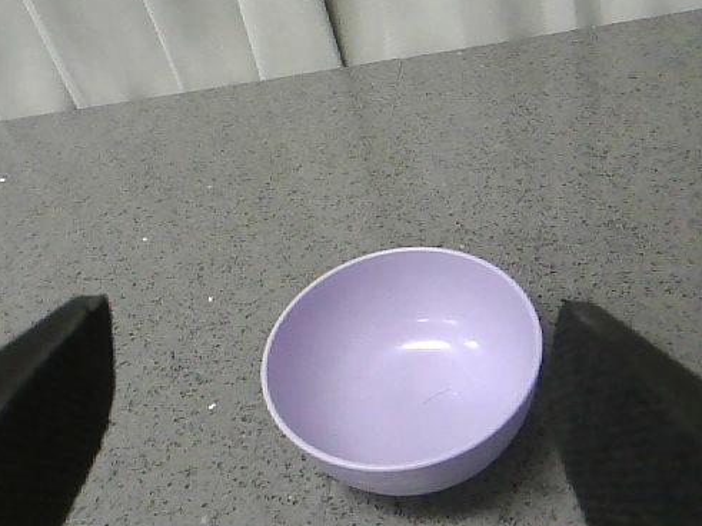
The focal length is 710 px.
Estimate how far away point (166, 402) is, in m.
0.422
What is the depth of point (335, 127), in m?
0.648
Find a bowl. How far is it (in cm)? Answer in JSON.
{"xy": [402, 359], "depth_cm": 37.9}
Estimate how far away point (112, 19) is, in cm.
77.6
